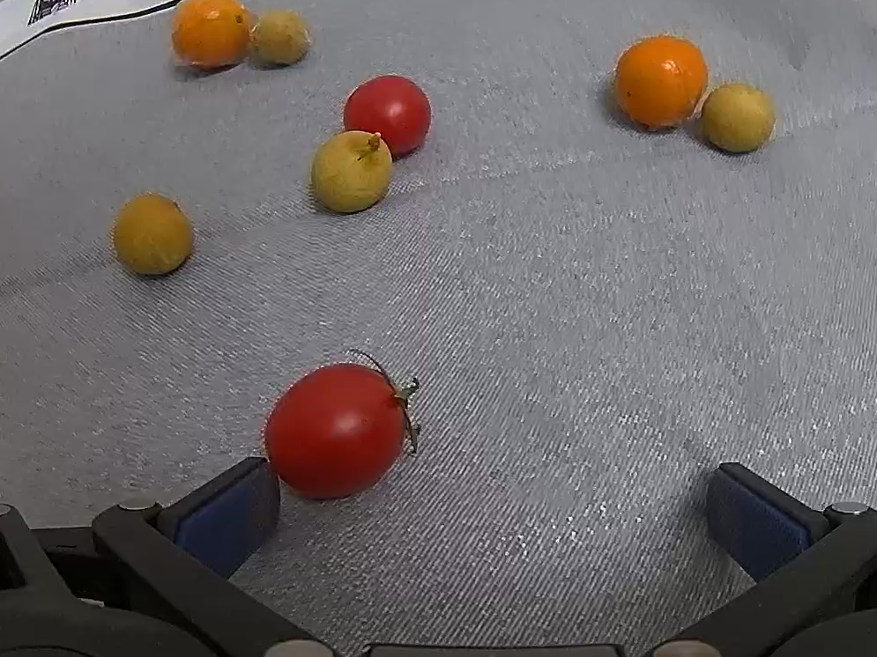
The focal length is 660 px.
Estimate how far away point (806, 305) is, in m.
0.174
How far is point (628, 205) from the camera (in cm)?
20.2
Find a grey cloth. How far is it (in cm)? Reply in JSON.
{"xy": [634, 294], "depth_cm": 18.0}
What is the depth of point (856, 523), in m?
0.081
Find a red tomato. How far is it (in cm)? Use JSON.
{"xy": [336, 431], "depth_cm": 13.5}
